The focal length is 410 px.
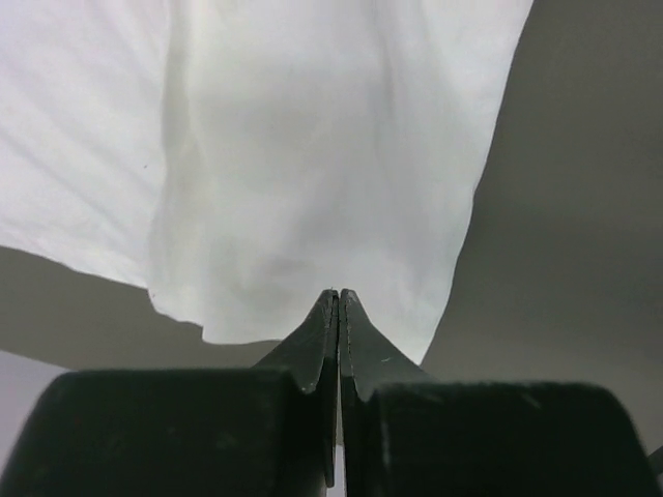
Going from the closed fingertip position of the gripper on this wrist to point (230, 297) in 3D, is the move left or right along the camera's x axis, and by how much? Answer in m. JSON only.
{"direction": "left", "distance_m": 0.053}

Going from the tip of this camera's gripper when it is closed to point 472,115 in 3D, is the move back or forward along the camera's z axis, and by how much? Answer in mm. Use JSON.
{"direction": "back", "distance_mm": 23}

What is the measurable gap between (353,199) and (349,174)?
0.42 inches

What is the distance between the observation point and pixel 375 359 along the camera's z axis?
0.08 metres

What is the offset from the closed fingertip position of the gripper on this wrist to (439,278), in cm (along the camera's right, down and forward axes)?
(4.2, -0.7, 2.1)

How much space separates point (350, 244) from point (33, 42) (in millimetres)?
142

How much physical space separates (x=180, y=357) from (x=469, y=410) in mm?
267

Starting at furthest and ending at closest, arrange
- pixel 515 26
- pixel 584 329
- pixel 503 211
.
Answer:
pixel 584 329 → pixel 503 211 → pixel 515 26

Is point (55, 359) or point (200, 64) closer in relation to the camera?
point (200, 64)

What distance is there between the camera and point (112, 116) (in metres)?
0.16

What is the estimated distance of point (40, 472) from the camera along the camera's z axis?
0.098ft

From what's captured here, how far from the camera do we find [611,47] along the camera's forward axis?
11.4cm

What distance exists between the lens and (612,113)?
124 mm

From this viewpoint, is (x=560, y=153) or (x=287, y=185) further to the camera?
(x=287, y=185)

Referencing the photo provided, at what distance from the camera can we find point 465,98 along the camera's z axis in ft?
0.40

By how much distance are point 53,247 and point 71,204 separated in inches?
1.72

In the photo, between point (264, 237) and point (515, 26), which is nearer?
point (515, 26)

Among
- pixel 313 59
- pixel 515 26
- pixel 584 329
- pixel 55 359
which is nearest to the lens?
pixel 515 26

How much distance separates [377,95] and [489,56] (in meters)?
0.04

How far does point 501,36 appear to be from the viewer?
0.365ft

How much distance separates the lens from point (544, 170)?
140mm

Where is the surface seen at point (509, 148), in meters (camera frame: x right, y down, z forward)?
(0.059, -0.034, 0.138)

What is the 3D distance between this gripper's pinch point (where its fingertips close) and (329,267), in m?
0.04

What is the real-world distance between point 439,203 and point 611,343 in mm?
109

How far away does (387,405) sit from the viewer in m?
0.03

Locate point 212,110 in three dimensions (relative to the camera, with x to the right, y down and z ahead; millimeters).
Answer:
(-46, -52, 151)

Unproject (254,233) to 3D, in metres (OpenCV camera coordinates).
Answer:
(-0.037, -0.007, 0.181)
